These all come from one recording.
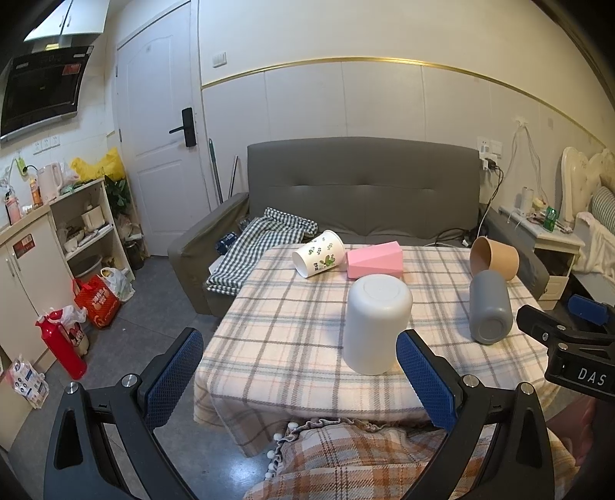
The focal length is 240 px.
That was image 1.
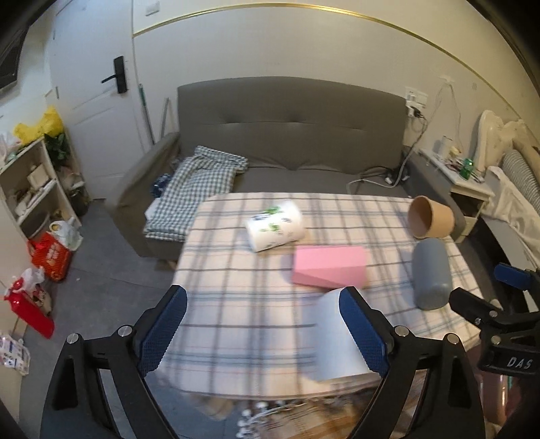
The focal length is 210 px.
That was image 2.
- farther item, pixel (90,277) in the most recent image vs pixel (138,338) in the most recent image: Pixel (90,277) in the most recent image.
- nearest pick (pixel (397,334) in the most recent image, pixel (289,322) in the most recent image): Pixel (397,334) in the most recent image.
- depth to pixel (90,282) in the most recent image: 85 cm.
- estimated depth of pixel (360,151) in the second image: 89 cm.
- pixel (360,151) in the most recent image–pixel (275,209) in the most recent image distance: 82 cm.
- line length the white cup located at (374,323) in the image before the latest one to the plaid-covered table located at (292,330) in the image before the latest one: 15 cm.
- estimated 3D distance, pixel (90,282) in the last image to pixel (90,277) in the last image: 4 cm.
